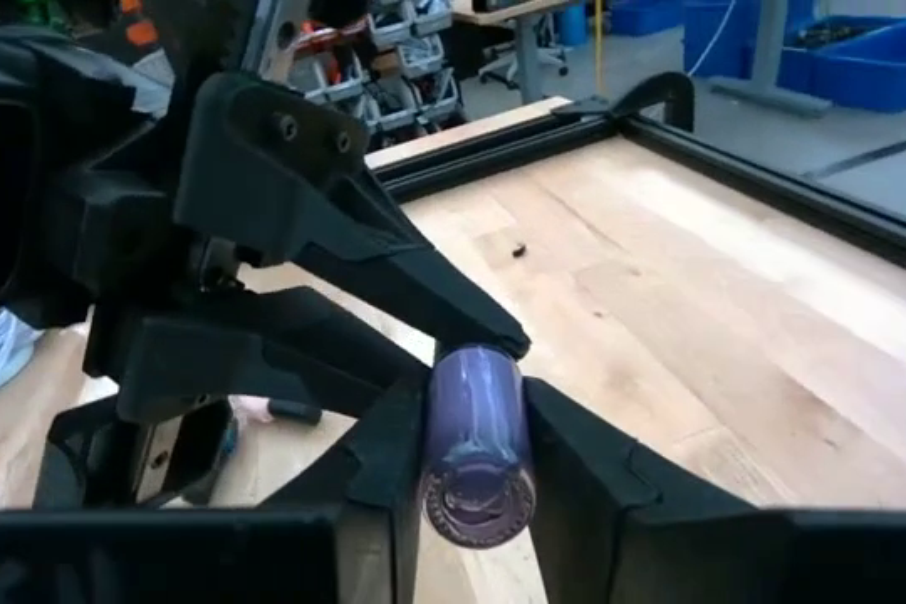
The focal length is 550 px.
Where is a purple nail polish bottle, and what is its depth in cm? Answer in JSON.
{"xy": [473, 440], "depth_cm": 8.0}
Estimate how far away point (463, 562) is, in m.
0.234
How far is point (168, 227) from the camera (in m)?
0.122
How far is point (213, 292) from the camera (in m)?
0.131
